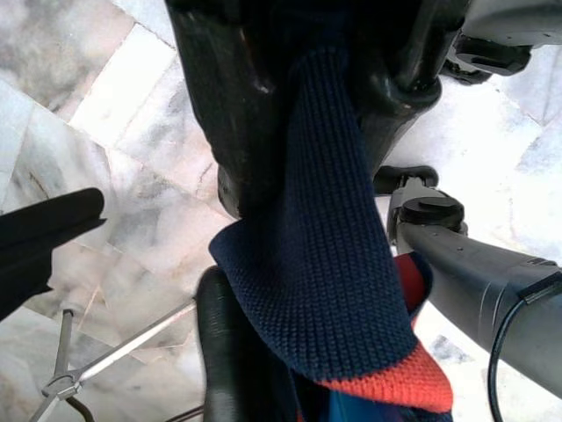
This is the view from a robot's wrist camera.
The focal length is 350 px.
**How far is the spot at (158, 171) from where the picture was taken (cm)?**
85.3cm

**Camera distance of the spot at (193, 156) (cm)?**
82.9cm

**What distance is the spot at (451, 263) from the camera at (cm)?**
32.0cm

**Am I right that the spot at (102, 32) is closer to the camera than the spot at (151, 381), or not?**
yes

